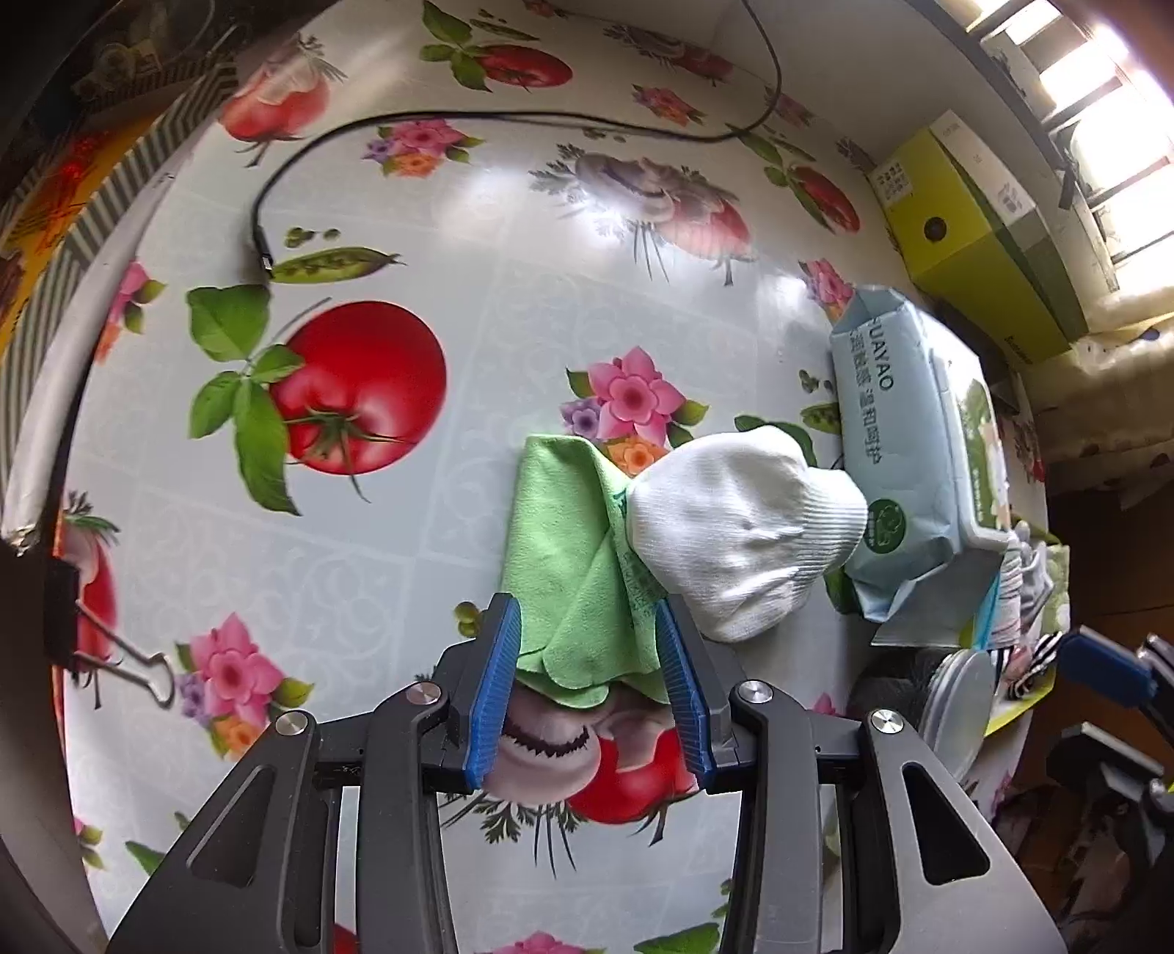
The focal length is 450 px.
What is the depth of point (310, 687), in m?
0.122
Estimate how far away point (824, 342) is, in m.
0.213
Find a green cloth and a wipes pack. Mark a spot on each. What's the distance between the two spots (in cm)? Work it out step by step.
Green cloth: at (588, 597), depth ≈ 14.3 cm
Wipes pack: at (923, 452), depth ≈ 15.3 cm
Difference across the image ≈ 15.2 cm
Depth difference = 15.3 - 14.3 = 1.0 cm
Distance = sqrt(difference across the image^2 + depth difference^2) = sqrt(15.2^2 + 1.0^2) = 15.2 cm
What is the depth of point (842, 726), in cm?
6.9
